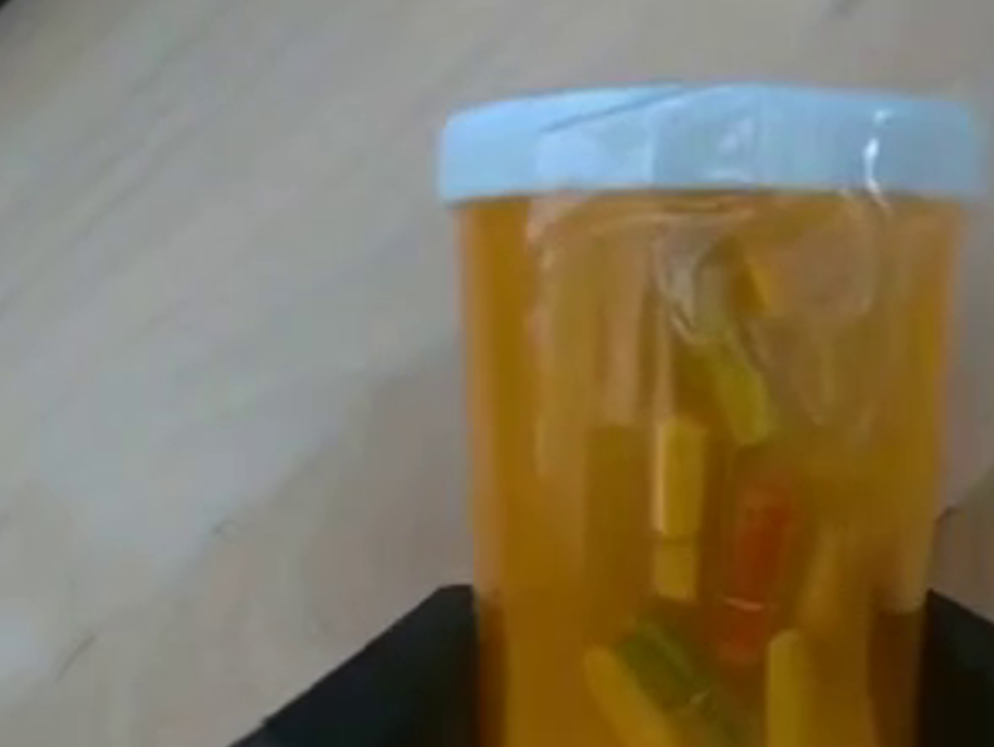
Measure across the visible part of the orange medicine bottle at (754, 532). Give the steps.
Real size ≈ 3.8 cm
Edges: (475, 532), (934, 532)
Size in the image = 934 - 475 = 459 px
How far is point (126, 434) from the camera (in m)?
0.125
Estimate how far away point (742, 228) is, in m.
0.077
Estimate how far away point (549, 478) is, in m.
0.084
